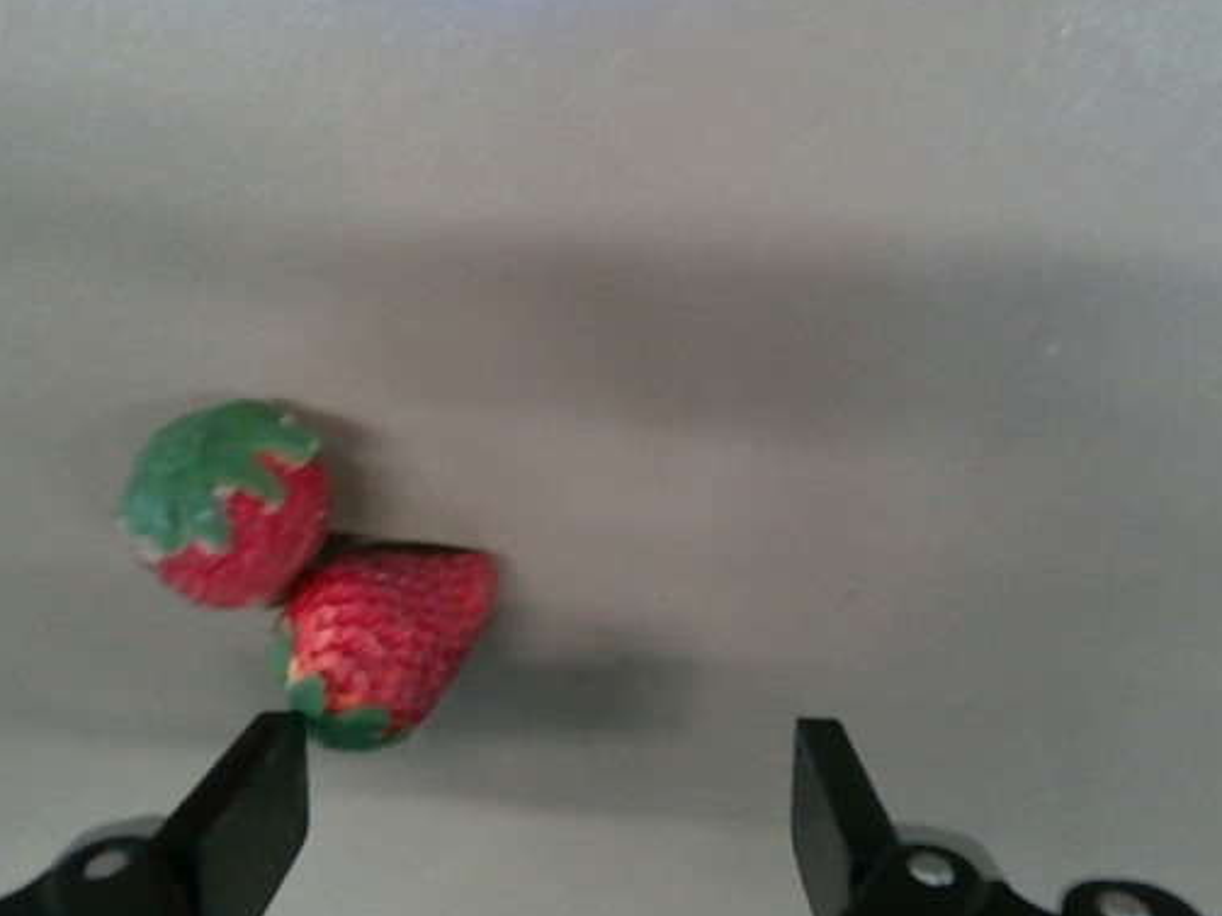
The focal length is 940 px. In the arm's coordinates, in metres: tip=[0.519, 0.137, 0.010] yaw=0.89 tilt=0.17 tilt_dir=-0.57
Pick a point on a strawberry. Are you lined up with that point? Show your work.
Strawberry: at (222, 518)
Where the gripper would land: (561, 696)
Error right in the picture ≈ -0.047 m
Error up in the picture ≈ 0.049 m
Picture right, in the arm's axes = (cos(yaw), sin(yaw)) = (cos(0.89), sin(0.89)) = (0.629, 0.777)
Picture up, in the arm's axes = (-sin(yaw), cos(yaw)) = (-0.777, 0.629)
Move = error right · picture right + error up · picture up = -0.047 · (0.629, 0.777) + 0.049 · (-0.777, 0.629) = (-0.068, -0.006) m
Target = tip + move = (0.519, 0.137) + (-0.068, -0.006) = (0.451, 0.131) m
Distance to move = √((-0.068)² + (-0.006)²) = 0.068 m
Lined up (within 0.02 m)? 0.068 ≥ 0.02, so no
